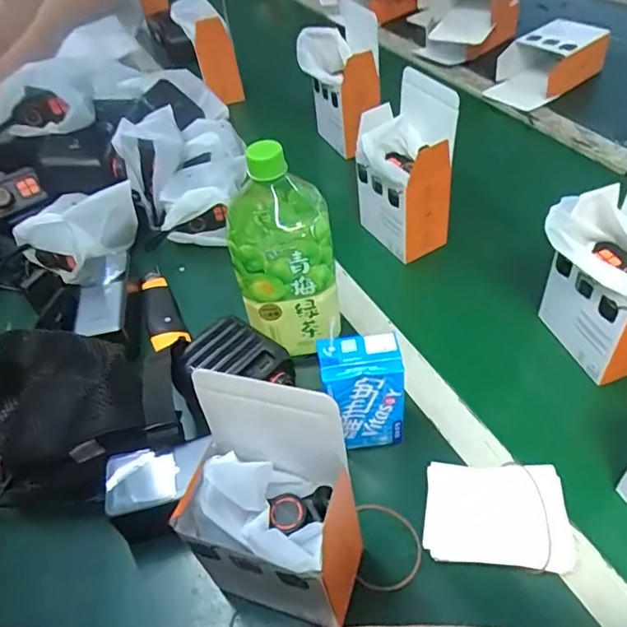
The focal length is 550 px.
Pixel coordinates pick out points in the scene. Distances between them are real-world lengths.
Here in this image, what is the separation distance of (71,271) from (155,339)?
156mm

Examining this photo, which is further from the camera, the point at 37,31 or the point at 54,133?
the point at 54,133

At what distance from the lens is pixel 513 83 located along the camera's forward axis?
2.821 ft

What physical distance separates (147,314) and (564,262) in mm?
444

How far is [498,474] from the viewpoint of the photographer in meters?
0.44

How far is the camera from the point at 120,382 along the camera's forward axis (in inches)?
20.11

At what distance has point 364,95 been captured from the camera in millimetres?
748

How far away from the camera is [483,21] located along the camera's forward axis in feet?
3.07

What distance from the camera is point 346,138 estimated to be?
0.80 m

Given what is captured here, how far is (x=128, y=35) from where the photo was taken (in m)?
0.93

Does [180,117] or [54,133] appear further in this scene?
[180,117]

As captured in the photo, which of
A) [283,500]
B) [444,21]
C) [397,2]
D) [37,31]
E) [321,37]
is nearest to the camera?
[283,500]

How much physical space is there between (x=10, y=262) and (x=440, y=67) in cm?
74.6

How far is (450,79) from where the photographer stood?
93.8 cm

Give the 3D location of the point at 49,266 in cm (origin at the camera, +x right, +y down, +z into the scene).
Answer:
(-31.0, -5.6, 64.3)

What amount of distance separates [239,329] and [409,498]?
21.3 cm

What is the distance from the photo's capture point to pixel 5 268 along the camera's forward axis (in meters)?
0.66

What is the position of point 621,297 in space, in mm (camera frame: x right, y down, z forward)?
(249, -13, 442)

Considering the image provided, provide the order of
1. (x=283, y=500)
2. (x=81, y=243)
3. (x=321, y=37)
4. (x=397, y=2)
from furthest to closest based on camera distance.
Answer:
(x=397, y=2) → (x=321, y=37) → (x=81, y=243) → (x=283, y=500)

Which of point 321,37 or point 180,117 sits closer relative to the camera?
point 321,37

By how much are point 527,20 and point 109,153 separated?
2.592ft

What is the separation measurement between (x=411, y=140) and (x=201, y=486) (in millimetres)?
444

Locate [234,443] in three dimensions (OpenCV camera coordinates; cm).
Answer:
(-5.1, 8.4, 35.6)
